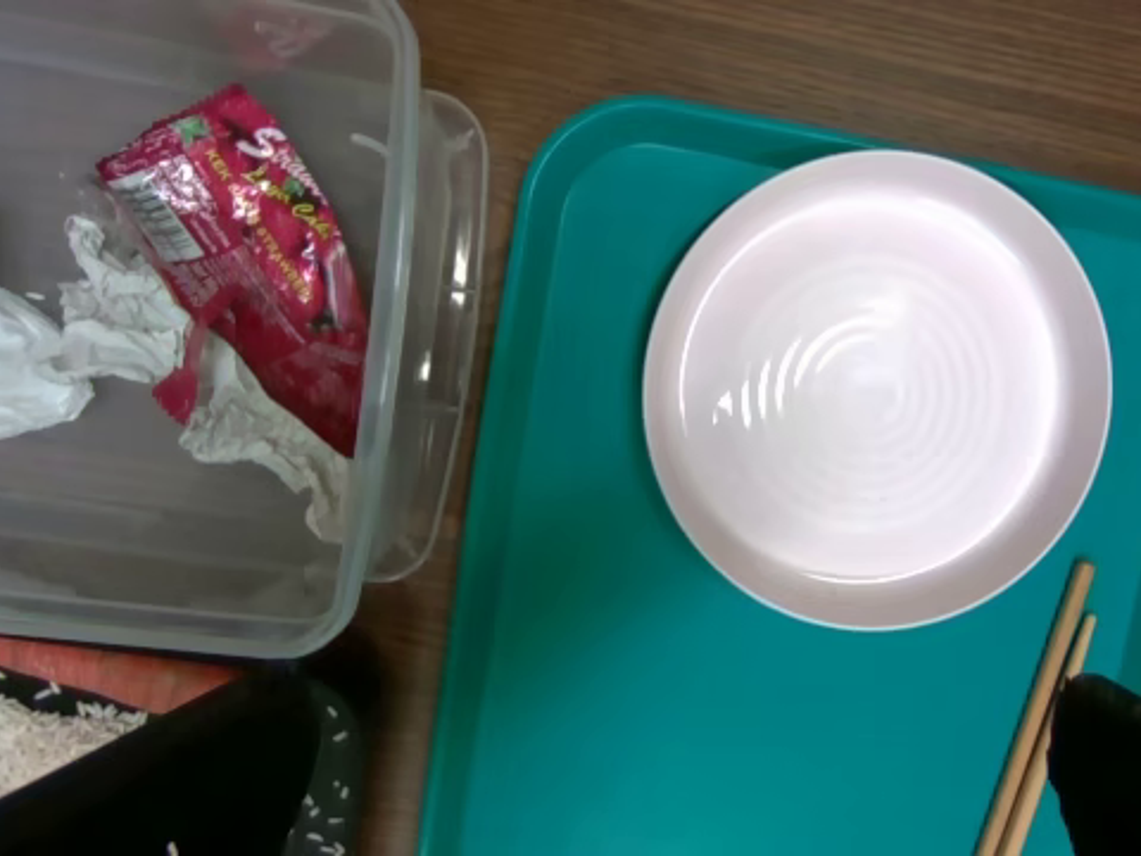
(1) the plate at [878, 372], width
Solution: Approximately 18.6 centimeters.
